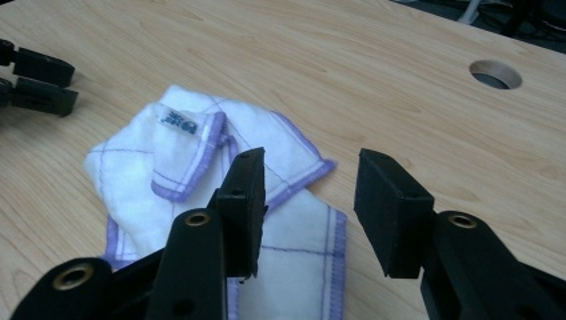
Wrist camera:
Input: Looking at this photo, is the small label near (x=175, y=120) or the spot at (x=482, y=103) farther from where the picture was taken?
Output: The spot at (x=482, y=103).
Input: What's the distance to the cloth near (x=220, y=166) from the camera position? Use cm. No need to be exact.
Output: Approximately 20 cm.
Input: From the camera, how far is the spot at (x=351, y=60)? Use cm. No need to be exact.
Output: Approximately 31 cm.
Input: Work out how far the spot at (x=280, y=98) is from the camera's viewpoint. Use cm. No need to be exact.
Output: Approximately 27 cm.
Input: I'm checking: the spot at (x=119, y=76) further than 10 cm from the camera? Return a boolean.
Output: True
